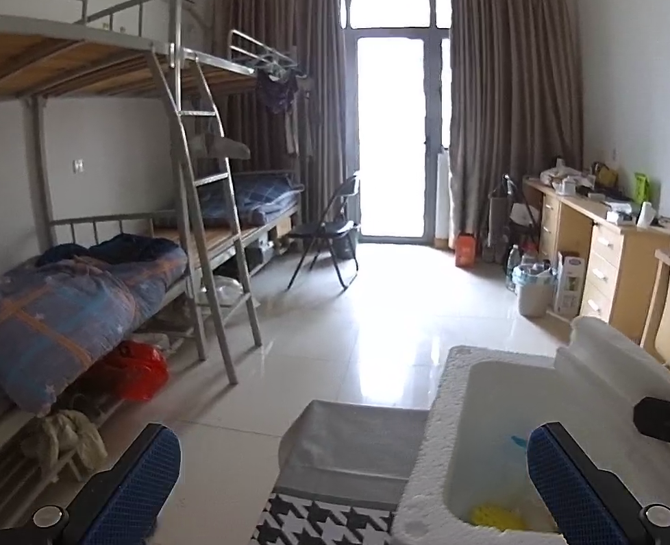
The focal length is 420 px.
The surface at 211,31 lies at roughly 3.45 m from the camera.
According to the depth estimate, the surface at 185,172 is 1.59 m from the camera.
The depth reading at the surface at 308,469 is 0.38 m.
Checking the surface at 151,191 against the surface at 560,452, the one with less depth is the surface at 560,452.
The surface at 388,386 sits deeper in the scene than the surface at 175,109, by 0.31 m.
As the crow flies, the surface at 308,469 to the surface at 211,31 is 4.13 m.
